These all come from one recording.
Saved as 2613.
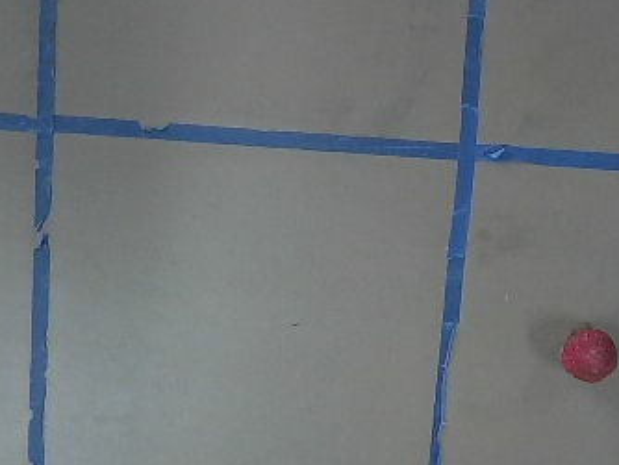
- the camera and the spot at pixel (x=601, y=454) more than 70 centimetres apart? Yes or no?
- no
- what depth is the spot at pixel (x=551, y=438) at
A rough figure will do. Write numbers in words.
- fifty-one centimetres
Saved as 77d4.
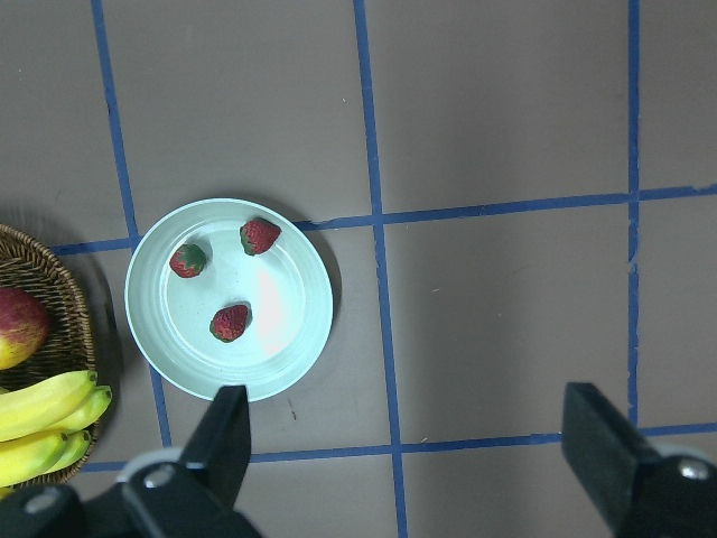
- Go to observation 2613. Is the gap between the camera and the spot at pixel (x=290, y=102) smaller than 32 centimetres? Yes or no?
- no
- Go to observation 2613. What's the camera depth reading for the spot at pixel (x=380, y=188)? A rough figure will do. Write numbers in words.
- fifty centimetres
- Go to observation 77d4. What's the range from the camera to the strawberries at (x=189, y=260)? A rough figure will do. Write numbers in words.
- forty-eight centimetres
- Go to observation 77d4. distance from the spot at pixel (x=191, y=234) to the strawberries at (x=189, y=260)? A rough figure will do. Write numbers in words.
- three centimetres
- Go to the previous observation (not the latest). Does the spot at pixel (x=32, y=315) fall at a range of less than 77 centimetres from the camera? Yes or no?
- yes
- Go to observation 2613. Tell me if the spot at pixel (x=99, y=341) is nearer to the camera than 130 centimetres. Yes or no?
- yes
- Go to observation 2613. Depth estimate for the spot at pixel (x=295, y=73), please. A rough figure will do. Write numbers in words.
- fifty centimetres
